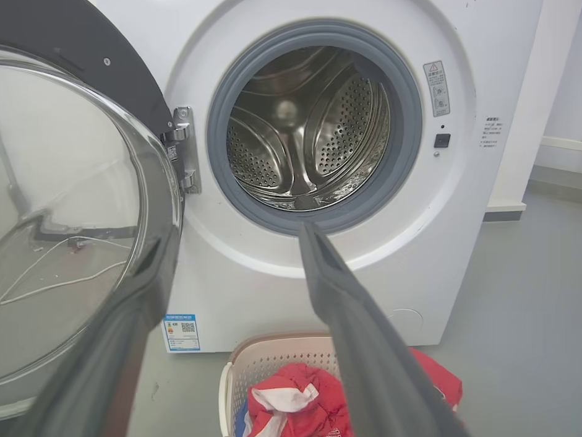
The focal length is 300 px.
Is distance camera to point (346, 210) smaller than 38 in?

Yes.

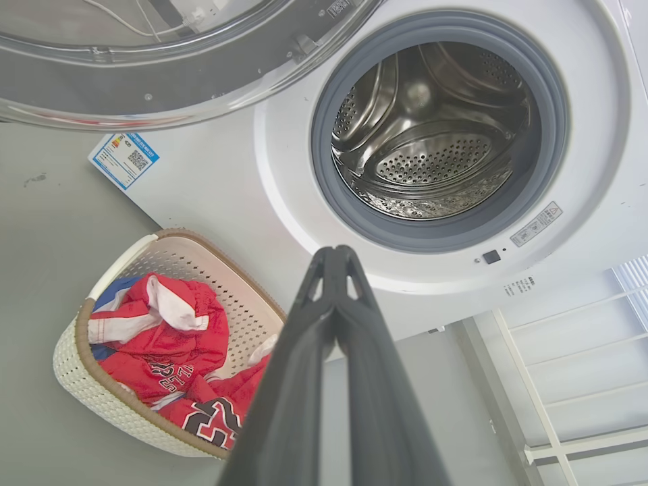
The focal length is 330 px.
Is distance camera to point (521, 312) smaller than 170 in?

Yes.

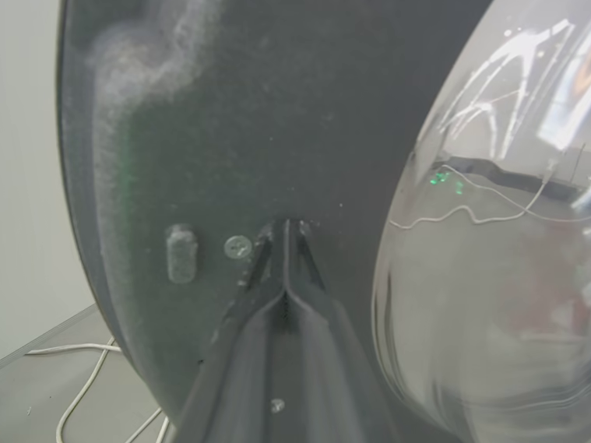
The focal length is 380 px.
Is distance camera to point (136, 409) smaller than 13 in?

No.

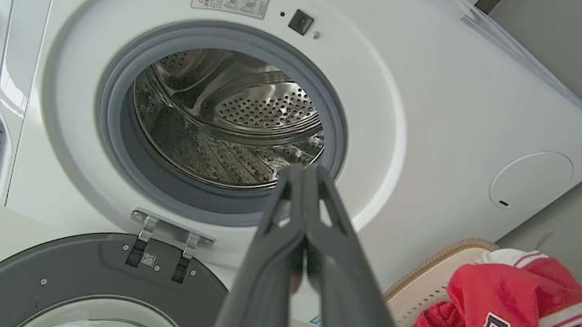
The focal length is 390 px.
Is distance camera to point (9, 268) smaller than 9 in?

No.

